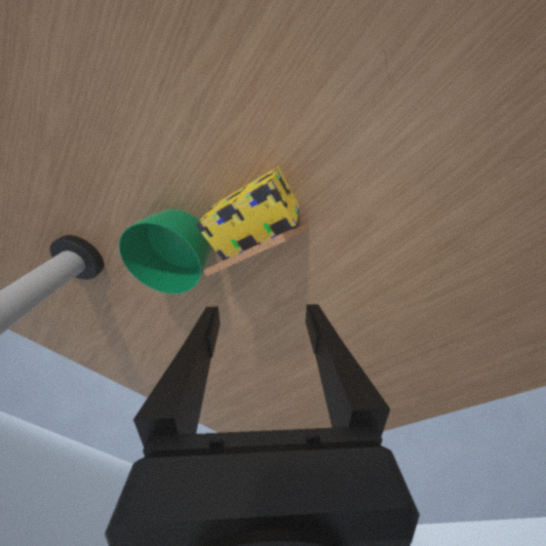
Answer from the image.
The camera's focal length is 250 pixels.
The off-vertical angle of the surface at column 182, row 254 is 90 degrees.
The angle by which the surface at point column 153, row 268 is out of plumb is 7 degrees.
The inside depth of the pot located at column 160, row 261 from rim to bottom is 0.06 meters.
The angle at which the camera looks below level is 54 degrees.
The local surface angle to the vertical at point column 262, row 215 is 90 degrees.
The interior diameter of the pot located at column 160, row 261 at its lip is 0.12 meters.
